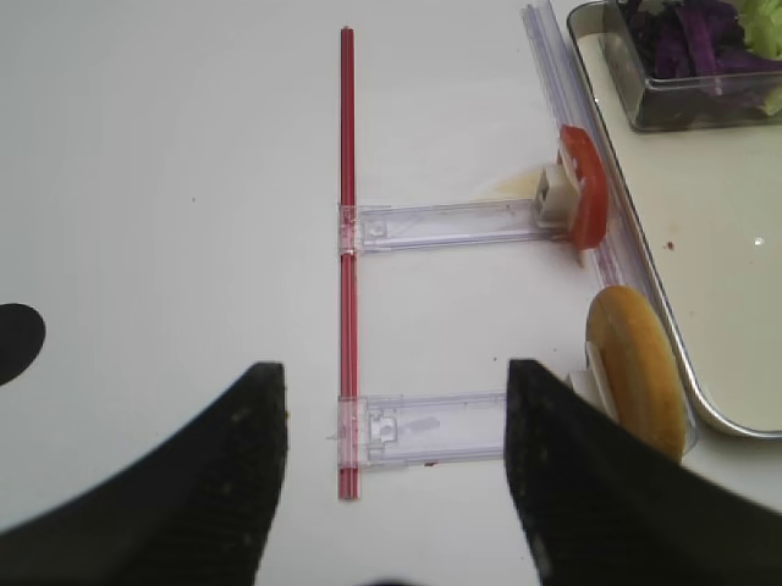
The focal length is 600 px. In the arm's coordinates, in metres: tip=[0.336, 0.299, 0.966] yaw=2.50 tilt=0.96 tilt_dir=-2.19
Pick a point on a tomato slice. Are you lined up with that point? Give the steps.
Tomato slice: at (588, 232)
Going straight down, the gripper lands at: (407, 561)
Error right in the image ≈ 0.116 m
Error up in the image ≈ 0.176 m
Image right, in the arm's axes = (cos(yaw), sin(yaw)) = (cos(2.50), sin(2.50)) = (-0.801, 0.598)
Image up, in the arm's axes = (-sin(yaw), cos(yaw)) = (-0.598, -0.801)
Move = error right · image right + error up · image up = 0.116 · (-0.801, 0.598) + 0.176 · (-0.598, -0.801) = (-0.198, -0.072) m
New position = tip + move = (0.336, 0.299) + (-0.198, -0.072) = (0.138, 0.227) m
Distance to move = √((-0.198)² + (-0.072)²) = 0.211 m
Lined up (within 0.02 m)? 0.211 ≥ 0.02, so no
